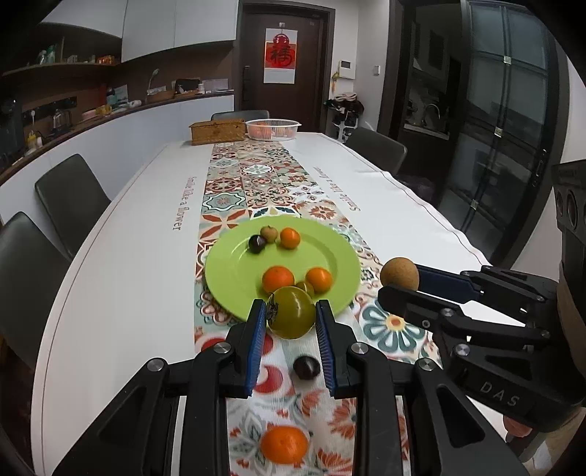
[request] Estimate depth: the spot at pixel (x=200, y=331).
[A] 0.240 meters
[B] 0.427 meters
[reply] [A]
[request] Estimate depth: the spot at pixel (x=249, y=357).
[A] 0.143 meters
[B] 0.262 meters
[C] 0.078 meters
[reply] [C]
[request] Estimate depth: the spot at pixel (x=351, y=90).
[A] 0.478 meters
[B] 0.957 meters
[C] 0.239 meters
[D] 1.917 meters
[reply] [D]
